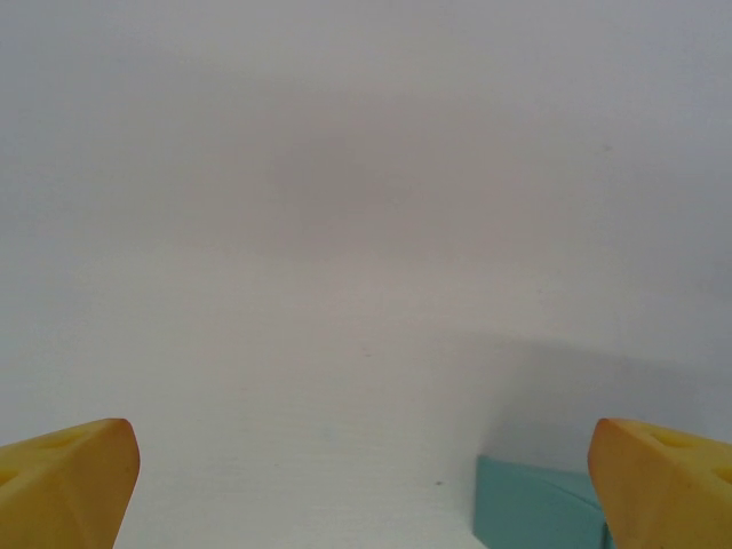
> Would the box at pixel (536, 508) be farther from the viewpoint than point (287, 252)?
No
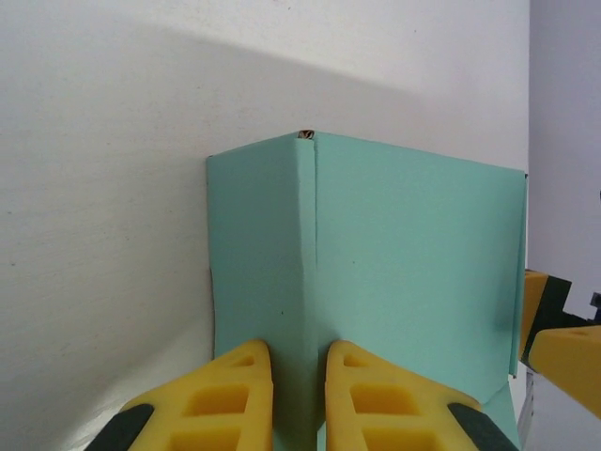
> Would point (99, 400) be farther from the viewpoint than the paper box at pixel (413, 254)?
No
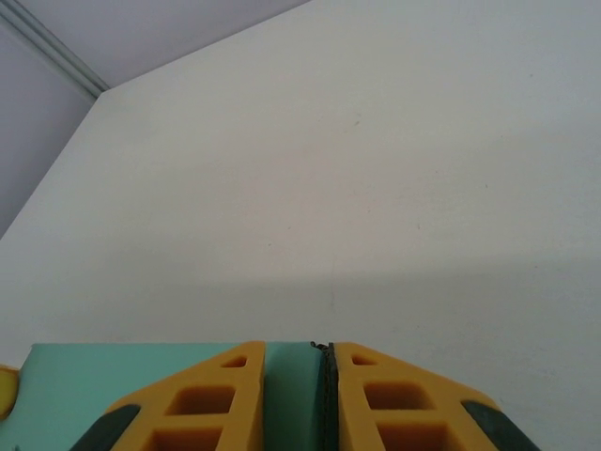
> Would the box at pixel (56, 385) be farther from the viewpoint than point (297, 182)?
No
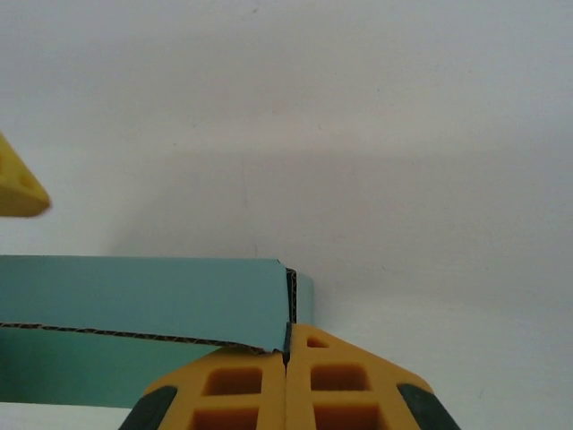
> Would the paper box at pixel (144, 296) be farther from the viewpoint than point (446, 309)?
No
